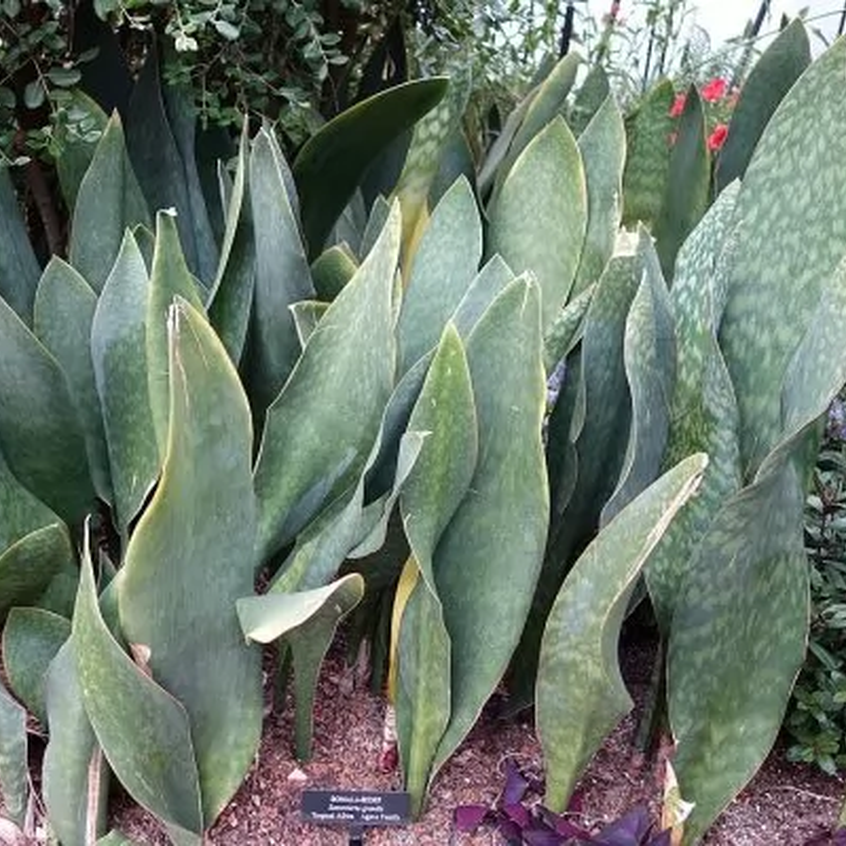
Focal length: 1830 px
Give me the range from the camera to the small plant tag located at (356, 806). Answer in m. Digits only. 2.10
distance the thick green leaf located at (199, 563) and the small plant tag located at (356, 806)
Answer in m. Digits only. 0.39
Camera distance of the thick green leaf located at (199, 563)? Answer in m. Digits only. 1.90
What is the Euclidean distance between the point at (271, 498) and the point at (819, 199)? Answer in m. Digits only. 0.73
